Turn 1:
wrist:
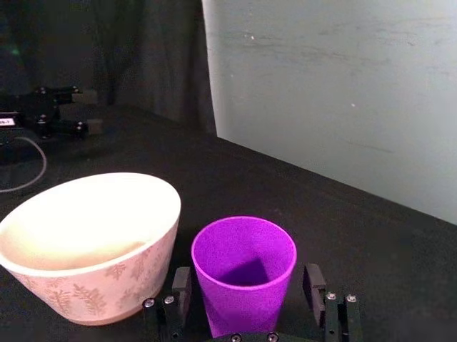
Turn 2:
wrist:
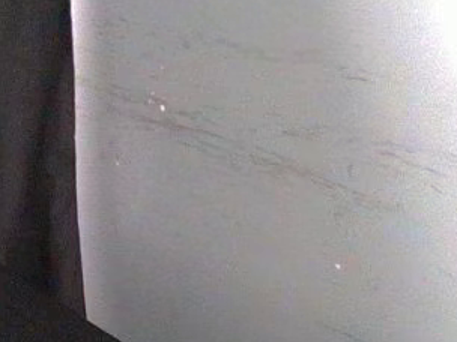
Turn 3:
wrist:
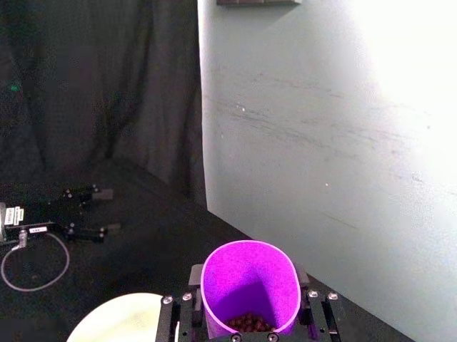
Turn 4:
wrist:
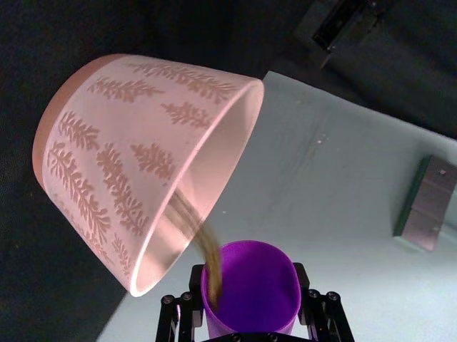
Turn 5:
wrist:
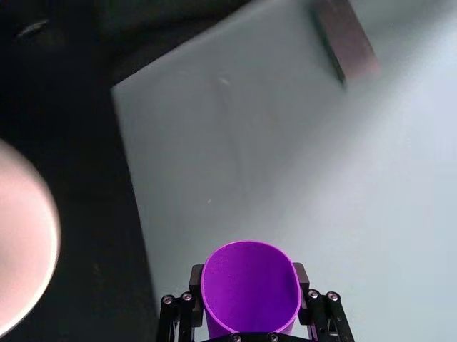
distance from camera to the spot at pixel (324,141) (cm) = 70.6
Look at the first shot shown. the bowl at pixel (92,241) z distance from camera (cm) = 27.5
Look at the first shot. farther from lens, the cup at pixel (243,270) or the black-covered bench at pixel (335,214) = black-covered bench
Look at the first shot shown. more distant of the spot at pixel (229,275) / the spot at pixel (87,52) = spot at pixel (87,52)
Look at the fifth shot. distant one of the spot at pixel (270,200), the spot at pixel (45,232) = spot at pixel (270,200)
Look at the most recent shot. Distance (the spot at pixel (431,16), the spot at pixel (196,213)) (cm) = 76.6
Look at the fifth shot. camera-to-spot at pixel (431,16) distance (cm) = 68.2
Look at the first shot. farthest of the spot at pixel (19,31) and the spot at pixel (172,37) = spot at pixel (172,37)
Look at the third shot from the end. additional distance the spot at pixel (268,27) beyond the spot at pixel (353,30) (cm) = 14.2
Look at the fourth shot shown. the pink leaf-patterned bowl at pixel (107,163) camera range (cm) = 10.7
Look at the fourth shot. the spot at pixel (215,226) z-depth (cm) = 75.1
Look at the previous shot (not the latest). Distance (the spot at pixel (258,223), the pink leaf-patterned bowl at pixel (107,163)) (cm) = 67.4
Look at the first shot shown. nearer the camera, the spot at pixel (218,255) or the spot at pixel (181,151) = spot at pixel (218,255)
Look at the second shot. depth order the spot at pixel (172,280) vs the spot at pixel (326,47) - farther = spot at pixel (172,280)
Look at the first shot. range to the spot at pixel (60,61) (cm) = 73.3
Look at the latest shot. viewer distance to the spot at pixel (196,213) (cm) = 76.0
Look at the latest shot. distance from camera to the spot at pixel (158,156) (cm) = 81.8
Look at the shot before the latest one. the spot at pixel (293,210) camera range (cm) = 76.4
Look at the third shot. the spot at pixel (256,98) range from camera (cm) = 84.5
